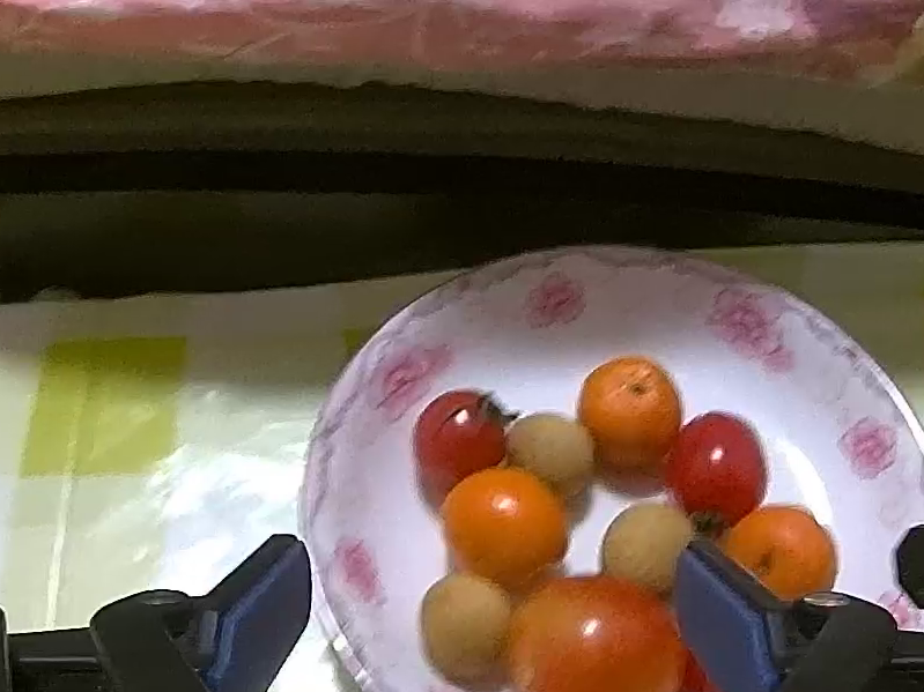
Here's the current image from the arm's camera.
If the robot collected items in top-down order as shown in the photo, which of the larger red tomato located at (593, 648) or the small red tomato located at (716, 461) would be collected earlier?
The small red tomato.
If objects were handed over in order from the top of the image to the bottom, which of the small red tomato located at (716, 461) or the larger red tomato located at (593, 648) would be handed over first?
The small red tomato.
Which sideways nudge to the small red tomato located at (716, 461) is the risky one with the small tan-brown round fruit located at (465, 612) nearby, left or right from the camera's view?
Left.
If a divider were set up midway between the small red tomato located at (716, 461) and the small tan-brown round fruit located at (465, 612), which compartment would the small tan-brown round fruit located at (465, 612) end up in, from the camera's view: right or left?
Left.
